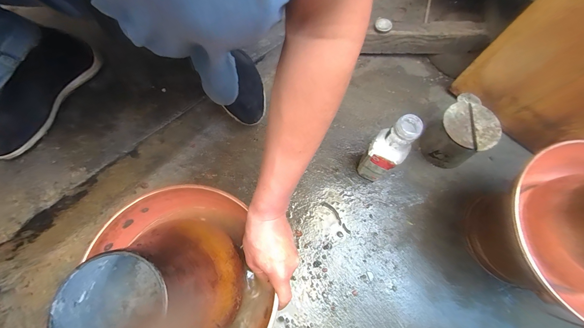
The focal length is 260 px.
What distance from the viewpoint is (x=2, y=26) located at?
0.367 metres

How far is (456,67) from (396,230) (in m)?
0.455

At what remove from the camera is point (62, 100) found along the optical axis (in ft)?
1.581

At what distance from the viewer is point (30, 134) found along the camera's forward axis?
17.42 inches

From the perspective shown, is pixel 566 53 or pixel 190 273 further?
pixel 566 53

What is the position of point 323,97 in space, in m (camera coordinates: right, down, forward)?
(0.030, -0.063, 0.242)

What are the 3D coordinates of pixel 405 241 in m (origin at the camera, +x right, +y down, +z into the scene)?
(0.234, 0.159, 0.527)

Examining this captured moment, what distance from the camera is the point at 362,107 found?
63.3 centimetres

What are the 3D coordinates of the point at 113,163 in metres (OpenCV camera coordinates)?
(-0.329, -0.001, 0.472)

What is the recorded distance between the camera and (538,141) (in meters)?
0.561

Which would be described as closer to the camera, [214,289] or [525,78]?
[214,289]

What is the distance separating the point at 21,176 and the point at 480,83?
912mm

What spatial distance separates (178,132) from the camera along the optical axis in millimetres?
528

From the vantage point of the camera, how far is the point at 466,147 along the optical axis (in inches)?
19.14

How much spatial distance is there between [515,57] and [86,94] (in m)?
0.960

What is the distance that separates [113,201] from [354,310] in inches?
20.83

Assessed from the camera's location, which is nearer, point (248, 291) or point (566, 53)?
point (248, 291)

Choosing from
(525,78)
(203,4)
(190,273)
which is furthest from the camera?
(525,78)

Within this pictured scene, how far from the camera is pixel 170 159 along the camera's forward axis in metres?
0.557

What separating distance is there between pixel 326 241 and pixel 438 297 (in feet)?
0.772

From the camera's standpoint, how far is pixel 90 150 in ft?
1.524

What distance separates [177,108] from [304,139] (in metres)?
0.336

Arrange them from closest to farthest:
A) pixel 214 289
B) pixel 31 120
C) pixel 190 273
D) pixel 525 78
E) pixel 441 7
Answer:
pixel 190 273 → pixel 214 289 → pixel 31 120 → pixel 525 78 → pixel 441 7
